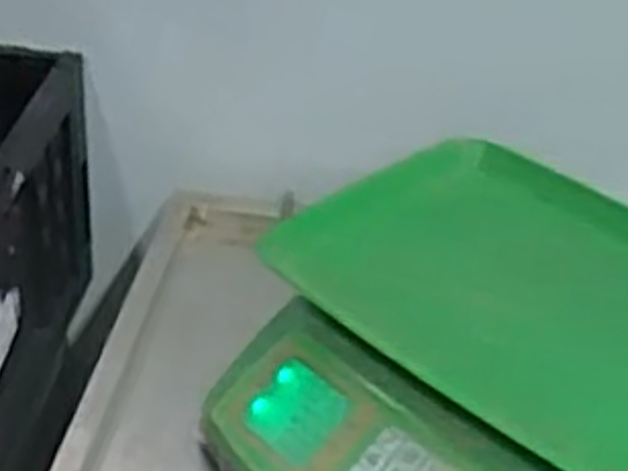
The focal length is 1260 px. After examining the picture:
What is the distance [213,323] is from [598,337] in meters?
0.297

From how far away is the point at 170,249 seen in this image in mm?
1021

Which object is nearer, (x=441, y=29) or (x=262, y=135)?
(x=441, y=29)

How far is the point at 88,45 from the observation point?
1.026m

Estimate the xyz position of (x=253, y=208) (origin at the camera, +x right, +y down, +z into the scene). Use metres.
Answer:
(-0.048, -0.021, 0.999)

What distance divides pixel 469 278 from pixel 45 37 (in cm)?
43.5

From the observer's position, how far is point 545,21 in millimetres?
1181

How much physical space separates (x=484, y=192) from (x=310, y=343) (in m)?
0.169

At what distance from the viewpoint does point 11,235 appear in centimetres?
86.8

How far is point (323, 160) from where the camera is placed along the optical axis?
142.8cm

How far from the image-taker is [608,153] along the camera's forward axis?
4.312 ft

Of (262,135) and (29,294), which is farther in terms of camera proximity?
(262,135)

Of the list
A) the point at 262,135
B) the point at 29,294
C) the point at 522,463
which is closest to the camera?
the point at 522,463

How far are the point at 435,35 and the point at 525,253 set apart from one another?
1.479 ft

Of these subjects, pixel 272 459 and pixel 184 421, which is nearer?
pixel 272 459

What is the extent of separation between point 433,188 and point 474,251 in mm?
62

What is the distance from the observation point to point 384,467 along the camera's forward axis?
0.730m

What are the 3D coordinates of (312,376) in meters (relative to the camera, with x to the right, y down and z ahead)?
(-0.001, 0.086, 0.775)

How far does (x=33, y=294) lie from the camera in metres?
0.949

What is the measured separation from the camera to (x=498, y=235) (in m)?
0.840

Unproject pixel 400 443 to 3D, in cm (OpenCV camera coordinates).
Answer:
(4.9, 12.0, 73.3)

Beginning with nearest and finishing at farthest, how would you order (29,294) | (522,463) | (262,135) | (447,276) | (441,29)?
(522,463)
(447,276)
(29,294)
(441,29)
(262,135)

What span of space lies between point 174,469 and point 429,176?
270 mm
